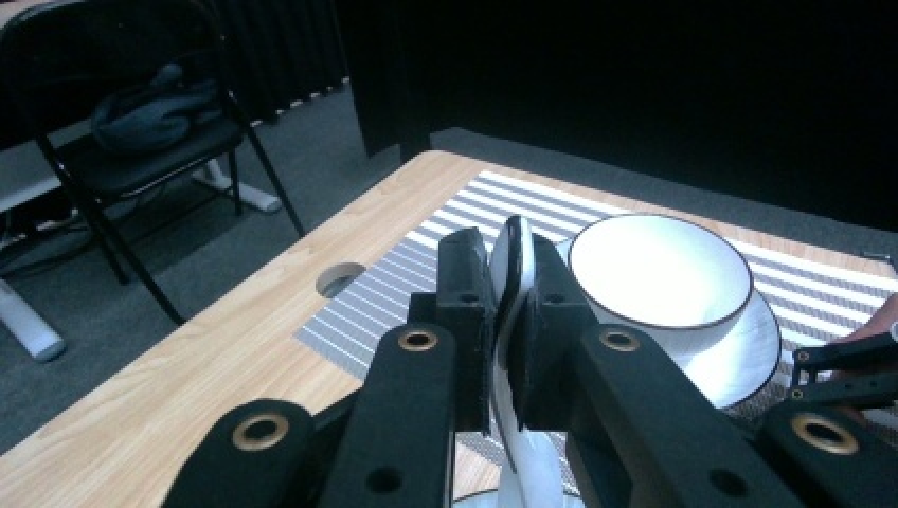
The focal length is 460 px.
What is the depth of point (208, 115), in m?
1.19
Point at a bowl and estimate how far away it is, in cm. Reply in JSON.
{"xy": [659, 267], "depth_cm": 34.2}
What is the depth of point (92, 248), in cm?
157.2
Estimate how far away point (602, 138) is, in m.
1.40
